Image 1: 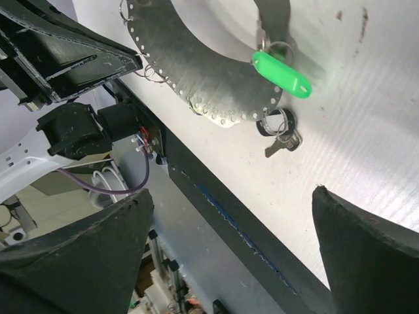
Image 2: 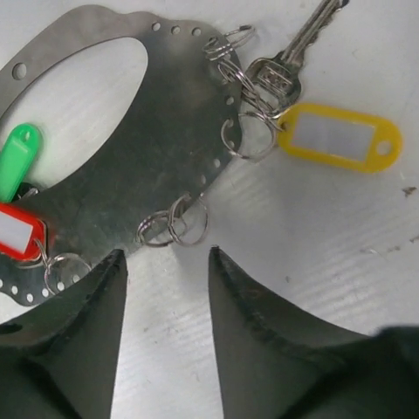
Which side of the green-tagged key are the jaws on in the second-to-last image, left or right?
left
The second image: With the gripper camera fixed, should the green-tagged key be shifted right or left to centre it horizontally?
right
